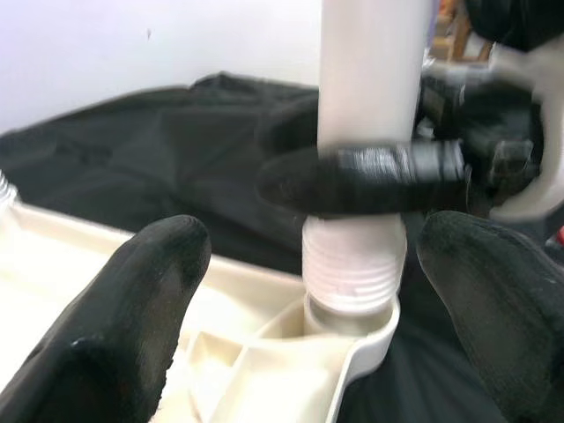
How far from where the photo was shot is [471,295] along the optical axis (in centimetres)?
7.6

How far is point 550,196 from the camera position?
0.116 metres

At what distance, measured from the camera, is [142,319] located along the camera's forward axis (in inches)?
2.42

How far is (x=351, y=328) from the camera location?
0.174 metres

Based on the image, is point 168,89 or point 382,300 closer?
point 382,300

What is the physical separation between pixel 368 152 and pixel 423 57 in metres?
0.040

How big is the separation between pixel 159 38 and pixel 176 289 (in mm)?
564

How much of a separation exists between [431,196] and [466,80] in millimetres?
47

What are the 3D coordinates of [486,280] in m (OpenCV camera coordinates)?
(0.040, 0.014, 0.070)

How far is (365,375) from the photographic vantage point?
0.195 m

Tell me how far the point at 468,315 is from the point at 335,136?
0.069 meters

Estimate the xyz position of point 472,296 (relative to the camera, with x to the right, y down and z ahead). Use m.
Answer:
(0.040, 0.018, 0.076)

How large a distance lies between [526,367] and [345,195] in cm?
6.3

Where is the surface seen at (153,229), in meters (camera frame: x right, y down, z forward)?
(-0.031, 0.004, 0.084)

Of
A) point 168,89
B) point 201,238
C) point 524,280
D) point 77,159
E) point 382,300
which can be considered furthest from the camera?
point 168,89

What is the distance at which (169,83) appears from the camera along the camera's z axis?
0.576 metres

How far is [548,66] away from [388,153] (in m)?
0.059

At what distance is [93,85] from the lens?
473 millimetres

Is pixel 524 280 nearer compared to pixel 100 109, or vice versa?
pixel 524 280

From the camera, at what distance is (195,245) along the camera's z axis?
0.087 meters

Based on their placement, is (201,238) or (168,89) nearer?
(201,238)

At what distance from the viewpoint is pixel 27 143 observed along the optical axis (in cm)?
43.3

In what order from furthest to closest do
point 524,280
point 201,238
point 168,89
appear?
point 168,89, point 201,238, point 524,280
